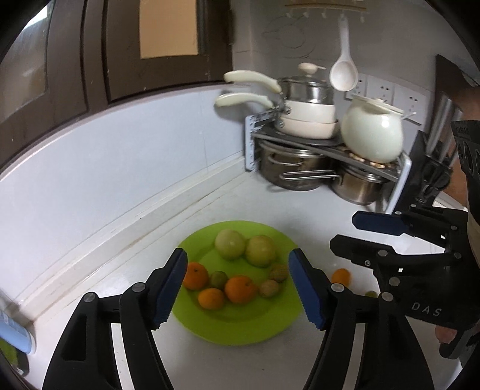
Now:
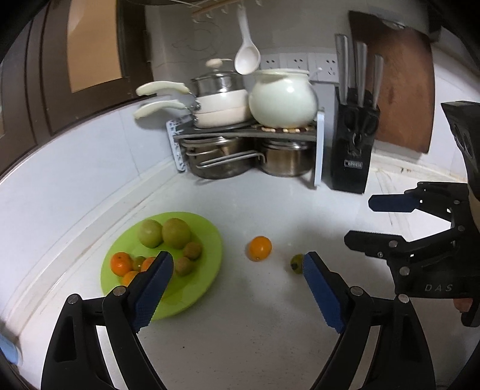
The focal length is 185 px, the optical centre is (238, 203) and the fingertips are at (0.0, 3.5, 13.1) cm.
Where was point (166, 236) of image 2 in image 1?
[254, 254]
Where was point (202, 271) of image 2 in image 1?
[289, 296]
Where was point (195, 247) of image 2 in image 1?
[282, 269]
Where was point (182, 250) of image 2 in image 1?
[266, 270]
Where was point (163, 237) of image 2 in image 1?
[247, 252]
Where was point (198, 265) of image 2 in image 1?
[284, 288]
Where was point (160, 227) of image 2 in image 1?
[245, 241]
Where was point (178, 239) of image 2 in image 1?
[267, 259]
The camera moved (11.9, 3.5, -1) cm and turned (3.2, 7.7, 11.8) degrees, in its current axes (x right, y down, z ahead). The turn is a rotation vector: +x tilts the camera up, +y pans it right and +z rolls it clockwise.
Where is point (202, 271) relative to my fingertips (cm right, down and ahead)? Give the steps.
Same point in image 1: (289, 296)
Lens distortion: too large to triangulate
Estimated depth ≈ 24.6 cm
Right of the camera ≈ -5.1 cm
Down from the camera ≈ 9.7 cm
From the fingertips = (right, down, depth) - fingertips = (-5.1, 9.7, 24.6) - (0.0, 3.5, 13.1) = (-5.1, 6.2, 11.5) cm
Between the fingers? no
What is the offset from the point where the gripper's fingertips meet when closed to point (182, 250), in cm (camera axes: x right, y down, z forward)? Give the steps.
Same point in image 1: (266, 270)
Lens distortion: too large to triangulate
Estimated depth ≈ 29.0 cm
Right of the camera ≈ -9.2 cm
Down from the camera ≈ 7.9 cm
From the fingertips = (right, down, depth) - fingertips = (-9.2, 7.9, 29.0) - (0.0, 3.5, 13.1) = (-9.2, 4.4, 15.9) cm
Between the fingers? no
